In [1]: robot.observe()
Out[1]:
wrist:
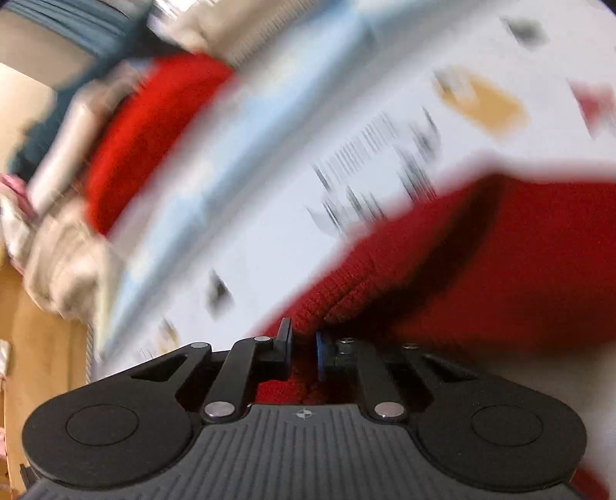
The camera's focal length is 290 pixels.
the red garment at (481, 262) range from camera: 6.2 inches
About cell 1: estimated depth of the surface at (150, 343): 22.1 inches
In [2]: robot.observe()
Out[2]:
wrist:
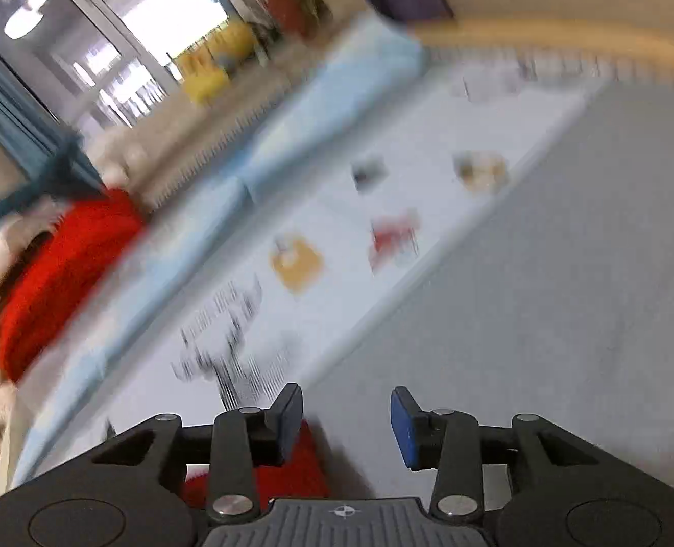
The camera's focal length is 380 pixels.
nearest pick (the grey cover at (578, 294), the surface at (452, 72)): The grey cover at (578, 294)
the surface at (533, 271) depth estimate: 12.0 inches
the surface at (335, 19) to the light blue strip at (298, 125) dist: 30.6 inches
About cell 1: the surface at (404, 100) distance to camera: 12.2 inches
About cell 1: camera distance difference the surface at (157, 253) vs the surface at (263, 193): 7.8 inches
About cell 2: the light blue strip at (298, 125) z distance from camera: 31.1 inches
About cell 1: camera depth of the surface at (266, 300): 14.1 inches
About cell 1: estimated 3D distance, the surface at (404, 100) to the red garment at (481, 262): 10.0 inches
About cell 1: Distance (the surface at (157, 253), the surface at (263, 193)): 14.4 inches
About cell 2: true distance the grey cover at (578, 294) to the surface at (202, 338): 19.3 inches
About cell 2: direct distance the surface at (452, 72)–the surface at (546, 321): 22.8 inches
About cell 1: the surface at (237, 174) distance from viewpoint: 20.4 inches
